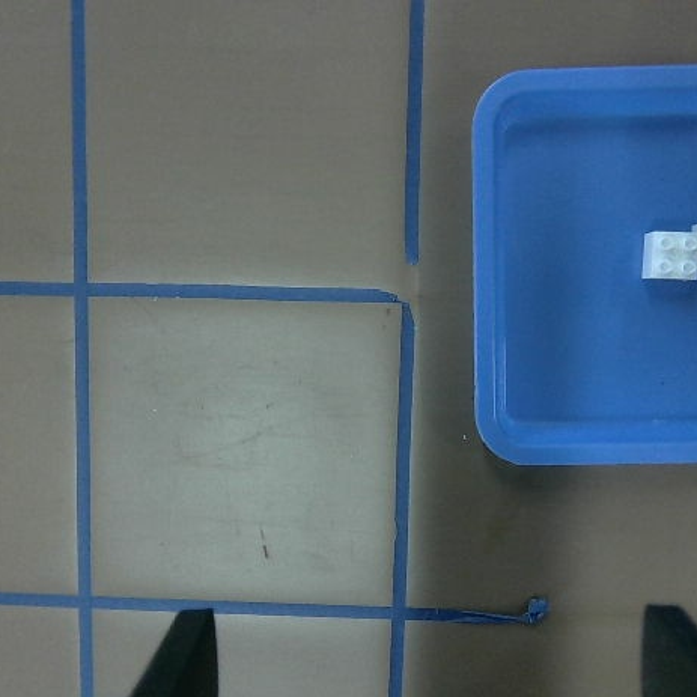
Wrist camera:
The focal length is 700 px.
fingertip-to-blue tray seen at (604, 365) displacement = 15.1 centimetres to the right / 2.0 centimetres up / 34.7 centimetres forward.
